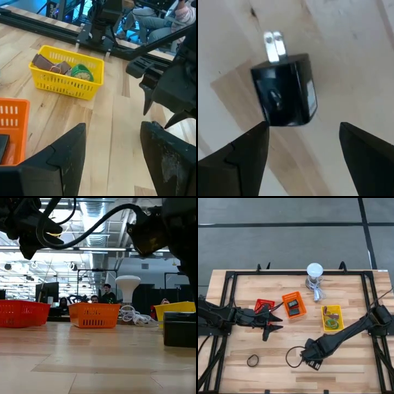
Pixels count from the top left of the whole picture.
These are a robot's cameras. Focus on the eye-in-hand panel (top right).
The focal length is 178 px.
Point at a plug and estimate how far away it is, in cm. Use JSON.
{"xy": [285, 95], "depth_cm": 10.6}
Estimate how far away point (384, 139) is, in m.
0.15
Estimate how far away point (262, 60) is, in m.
0.13
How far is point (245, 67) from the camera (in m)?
0.13
